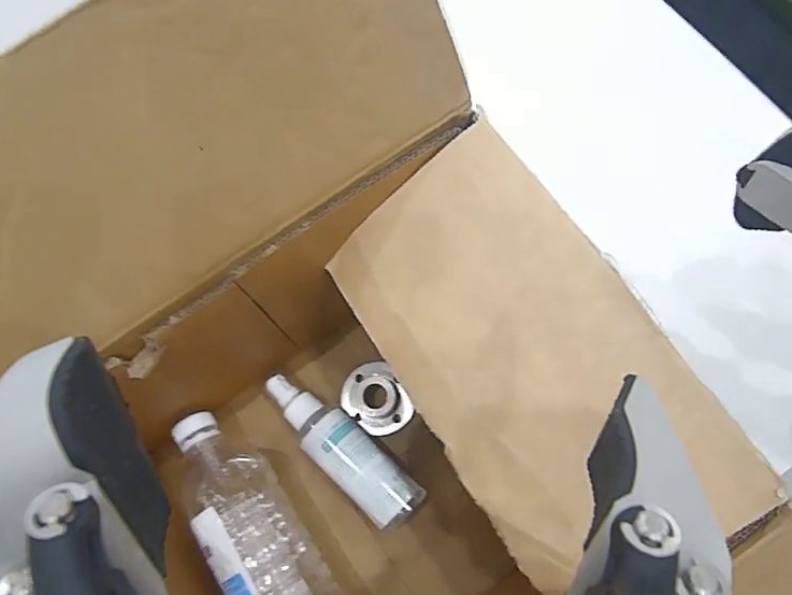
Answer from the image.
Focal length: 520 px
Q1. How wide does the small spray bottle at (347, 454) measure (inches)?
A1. Just about 1.6in.

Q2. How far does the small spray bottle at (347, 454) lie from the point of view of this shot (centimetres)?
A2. It's roughly 35.6cm from the lens.

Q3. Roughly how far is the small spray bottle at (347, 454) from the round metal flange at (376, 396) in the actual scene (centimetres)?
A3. It's about 5.8cm.

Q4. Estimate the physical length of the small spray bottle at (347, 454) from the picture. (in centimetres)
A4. Best guess, 14.6cm.

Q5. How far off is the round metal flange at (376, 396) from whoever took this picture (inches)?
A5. The camera is 15.6in from the round metal flange at (376, 396).

